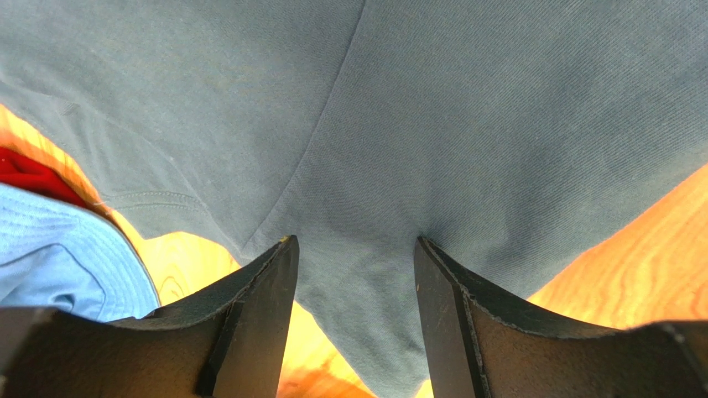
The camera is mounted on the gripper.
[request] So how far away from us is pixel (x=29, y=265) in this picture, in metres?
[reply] Roughly 0.232 m
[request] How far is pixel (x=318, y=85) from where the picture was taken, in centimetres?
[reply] Roughly 13.2 cm
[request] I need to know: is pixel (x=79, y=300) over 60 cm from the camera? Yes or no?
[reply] No
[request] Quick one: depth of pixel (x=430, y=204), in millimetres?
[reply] Roughly 141 mm
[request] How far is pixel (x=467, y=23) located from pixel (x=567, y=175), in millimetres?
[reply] Roughly 57 mm
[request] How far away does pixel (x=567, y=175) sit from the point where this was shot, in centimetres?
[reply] Roughly 11.4 cm
